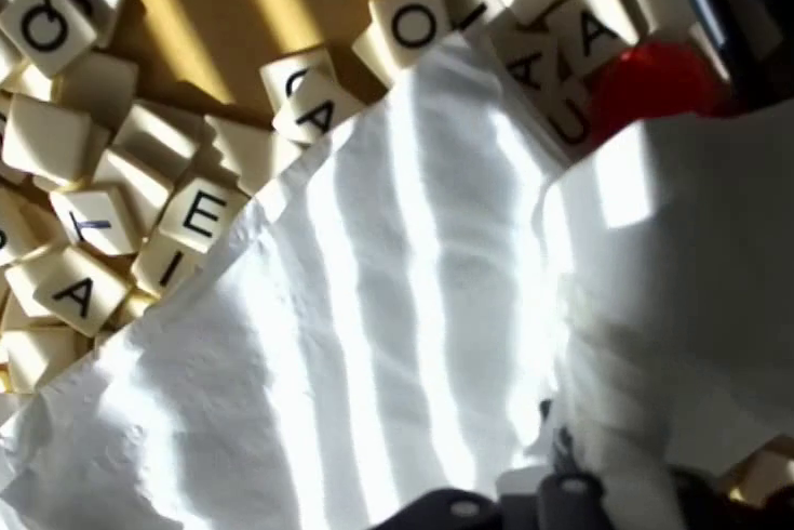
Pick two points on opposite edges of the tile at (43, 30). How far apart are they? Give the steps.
True span: about 1.8 cm
Edges: (21, 51), (74, 3)
Apparent span = sqrt((74 - 21)^2 + (51 - 3)^2) = 72 px
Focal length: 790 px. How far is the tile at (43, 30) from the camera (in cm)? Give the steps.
Distance = focal length * true span / apparent span = 790 * 1.8 / 72 = 19.8 cm
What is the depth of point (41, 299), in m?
0.216
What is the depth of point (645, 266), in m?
0.143
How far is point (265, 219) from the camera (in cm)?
20.9
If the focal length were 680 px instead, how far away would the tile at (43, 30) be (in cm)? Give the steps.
Distance = focal length * true span / apparent span = 680 * 1.8 / 72 = 17.0 cm
